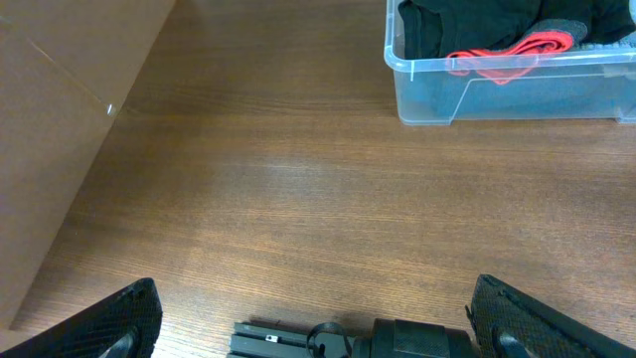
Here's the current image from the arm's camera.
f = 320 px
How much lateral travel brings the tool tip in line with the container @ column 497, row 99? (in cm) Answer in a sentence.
The lateral move that lines the hand up with the container @ column 497, row 99 is 22.6 centimetres to the right.
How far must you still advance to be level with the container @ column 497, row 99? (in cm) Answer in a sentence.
The forward offset of the container @ column 497, row 99 from the gripper's fingertips along the gripper's axis is 33.9 centimetres.
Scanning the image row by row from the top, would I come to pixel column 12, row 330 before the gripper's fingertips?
No.
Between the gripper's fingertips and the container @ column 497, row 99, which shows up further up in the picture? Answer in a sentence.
In the picture, the container @ column 497, row 99 appears further up.
